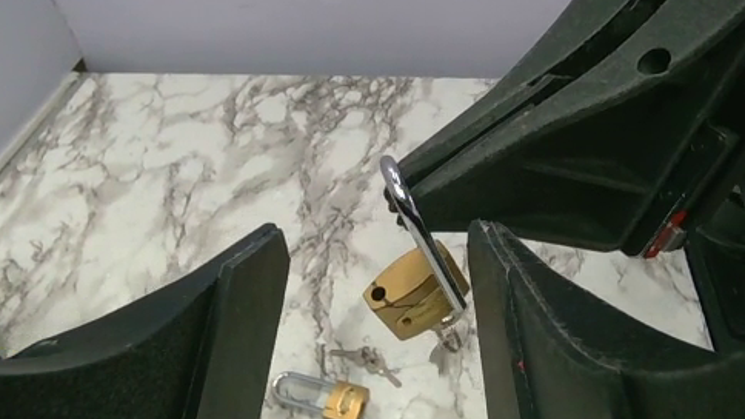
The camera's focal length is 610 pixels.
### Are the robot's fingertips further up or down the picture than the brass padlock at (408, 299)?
up

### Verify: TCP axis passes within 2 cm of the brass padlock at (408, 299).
no

